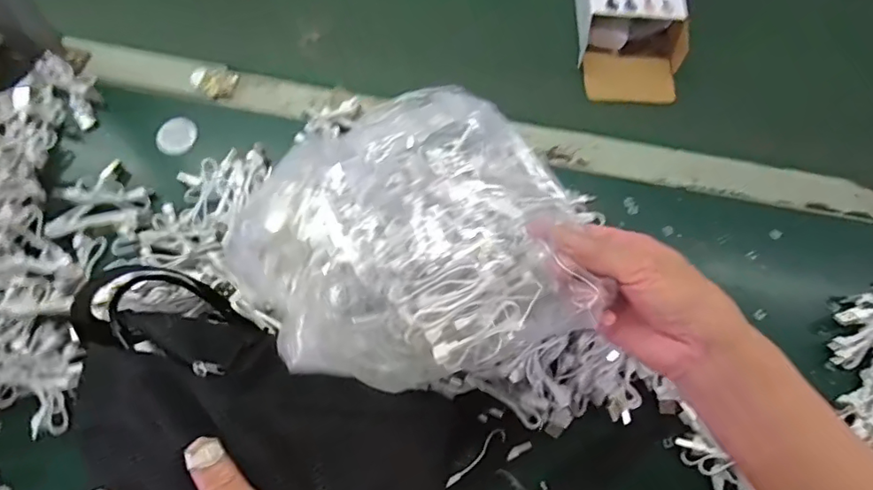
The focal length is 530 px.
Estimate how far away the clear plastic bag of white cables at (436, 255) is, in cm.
43.0
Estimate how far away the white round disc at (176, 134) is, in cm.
50.1
